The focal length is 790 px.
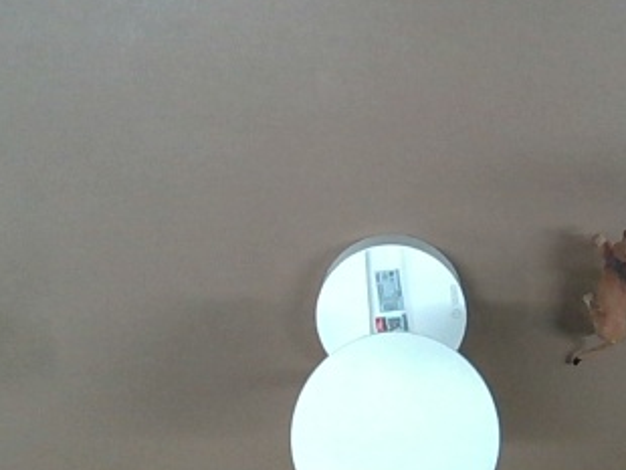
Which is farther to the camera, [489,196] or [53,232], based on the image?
[53,232]

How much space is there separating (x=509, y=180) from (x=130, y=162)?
29.7 centimetres

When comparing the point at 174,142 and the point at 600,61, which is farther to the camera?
the point at 174,142

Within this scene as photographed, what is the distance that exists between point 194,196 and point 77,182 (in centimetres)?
9.2

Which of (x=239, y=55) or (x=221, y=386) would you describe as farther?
(x=221, y=386)

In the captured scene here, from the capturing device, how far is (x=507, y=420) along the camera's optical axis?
647mm

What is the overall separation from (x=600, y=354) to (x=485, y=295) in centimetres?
11.0

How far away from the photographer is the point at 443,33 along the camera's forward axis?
58.8 cm

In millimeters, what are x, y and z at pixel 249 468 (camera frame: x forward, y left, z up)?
(677, 52, -200)

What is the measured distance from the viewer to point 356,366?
17.21 inches

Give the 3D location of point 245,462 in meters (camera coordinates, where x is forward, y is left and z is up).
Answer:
(0.676, 0.056, -0.194)

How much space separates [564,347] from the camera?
2.065ft

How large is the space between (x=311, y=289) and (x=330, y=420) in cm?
21.5

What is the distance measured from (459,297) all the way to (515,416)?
0.13 m

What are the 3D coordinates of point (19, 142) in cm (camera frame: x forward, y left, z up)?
(63.6, 22.5, 7.2)

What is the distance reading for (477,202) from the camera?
2.007 feet

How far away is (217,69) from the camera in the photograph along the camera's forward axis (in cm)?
61.0

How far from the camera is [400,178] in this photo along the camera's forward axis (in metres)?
0.61

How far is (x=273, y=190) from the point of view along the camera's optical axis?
0.62 meters

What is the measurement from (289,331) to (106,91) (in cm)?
23.6

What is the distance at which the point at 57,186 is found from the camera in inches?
25.23
